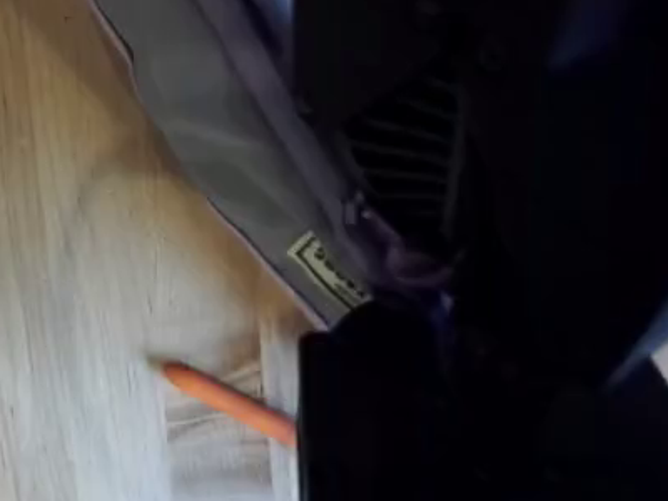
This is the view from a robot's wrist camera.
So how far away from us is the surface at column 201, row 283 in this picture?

26.4cm

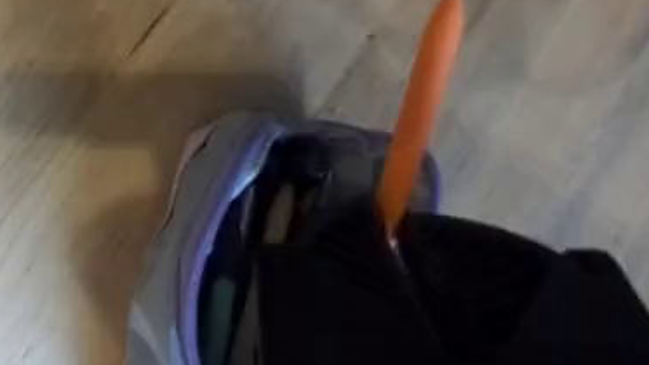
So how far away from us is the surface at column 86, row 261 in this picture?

29.0cm

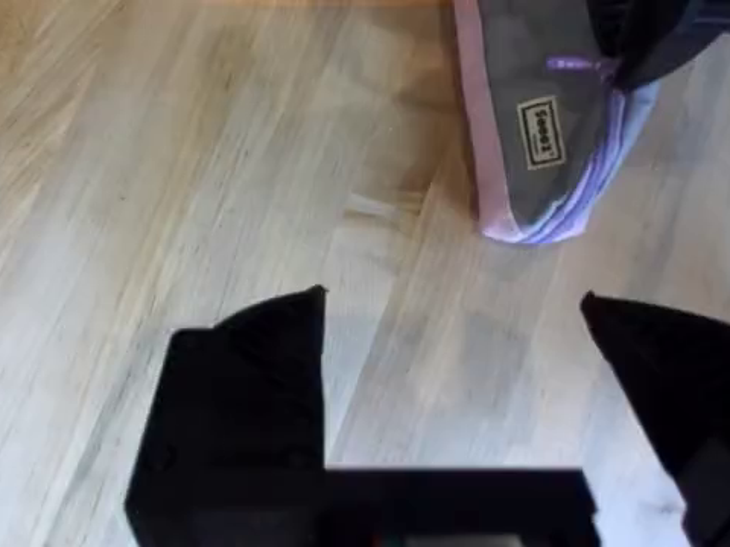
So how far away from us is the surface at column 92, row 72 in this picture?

34.9cm

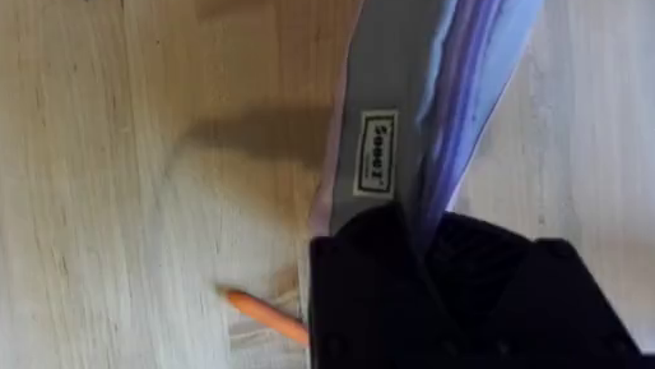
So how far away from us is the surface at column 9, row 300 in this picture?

28.2cm

